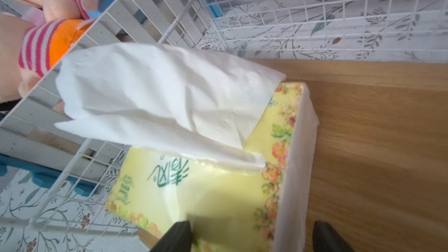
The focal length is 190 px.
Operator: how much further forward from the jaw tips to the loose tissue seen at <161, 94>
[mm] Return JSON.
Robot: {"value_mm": 40}
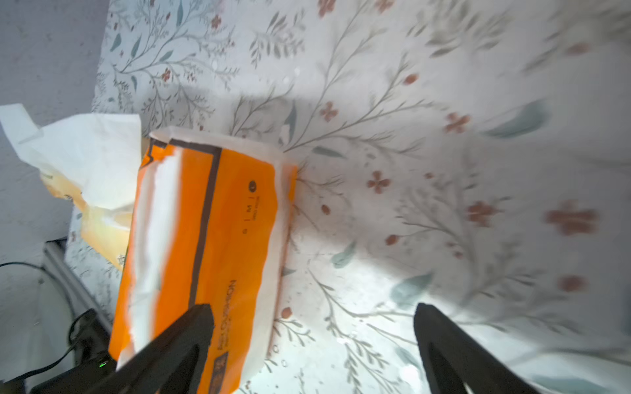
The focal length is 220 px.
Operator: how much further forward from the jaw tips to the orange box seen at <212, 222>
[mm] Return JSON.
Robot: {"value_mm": 34}
